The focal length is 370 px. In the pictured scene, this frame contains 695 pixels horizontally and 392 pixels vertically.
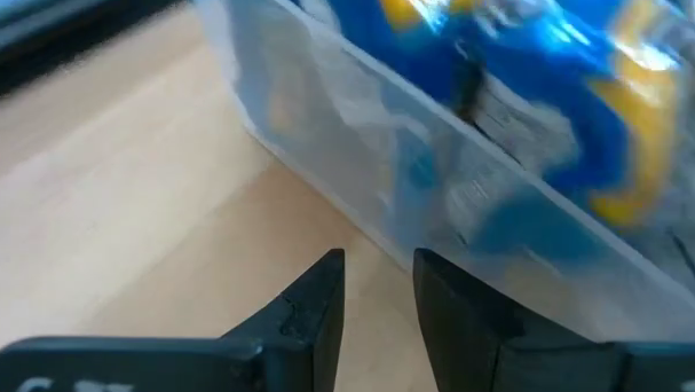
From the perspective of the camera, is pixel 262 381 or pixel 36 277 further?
pixel 36 277

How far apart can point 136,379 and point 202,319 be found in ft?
0.320

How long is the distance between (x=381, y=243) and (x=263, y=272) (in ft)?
0.149

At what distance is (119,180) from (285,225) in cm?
6.7

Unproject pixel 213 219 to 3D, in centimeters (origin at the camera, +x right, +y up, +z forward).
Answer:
(-5.1, -0.9, 14.1)

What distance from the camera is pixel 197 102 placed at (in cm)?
16.4

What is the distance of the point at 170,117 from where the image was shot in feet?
0.520

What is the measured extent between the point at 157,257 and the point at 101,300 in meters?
0.022

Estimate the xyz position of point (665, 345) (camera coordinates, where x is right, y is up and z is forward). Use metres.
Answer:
(0.031, -0.014, 0.036)

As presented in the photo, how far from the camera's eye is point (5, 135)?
5.73 inches

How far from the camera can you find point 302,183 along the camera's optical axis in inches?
6.02

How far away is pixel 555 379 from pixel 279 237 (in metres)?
0.109

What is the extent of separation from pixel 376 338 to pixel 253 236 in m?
0.058

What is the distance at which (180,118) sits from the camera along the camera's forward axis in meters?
0.159

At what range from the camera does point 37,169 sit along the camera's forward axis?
0.460 feet

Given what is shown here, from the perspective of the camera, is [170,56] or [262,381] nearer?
[262,381]

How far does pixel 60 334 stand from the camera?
0.117 m

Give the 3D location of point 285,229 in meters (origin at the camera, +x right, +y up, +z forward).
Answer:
(-0.024, -0.013, 0.143)

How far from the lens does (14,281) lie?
122 millimetres

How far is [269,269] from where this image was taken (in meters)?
0.136

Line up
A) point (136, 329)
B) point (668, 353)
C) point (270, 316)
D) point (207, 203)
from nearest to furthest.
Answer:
point (668, 353), point (270, 316), point (136, 329), point (207, 203)

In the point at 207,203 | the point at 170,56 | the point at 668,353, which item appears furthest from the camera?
the point at 170,56
